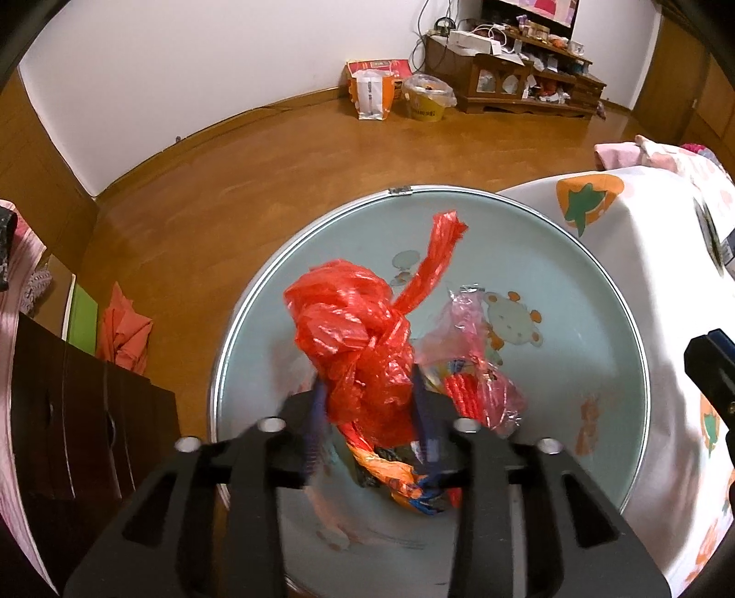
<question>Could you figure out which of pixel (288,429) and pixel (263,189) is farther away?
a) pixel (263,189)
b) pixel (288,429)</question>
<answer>a</answer>
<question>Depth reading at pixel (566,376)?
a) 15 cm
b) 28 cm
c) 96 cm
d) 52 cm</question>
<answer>a</answer>
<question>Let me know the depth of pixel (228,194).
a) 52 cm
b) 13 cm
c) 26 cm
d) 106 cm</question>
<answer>d</answer>
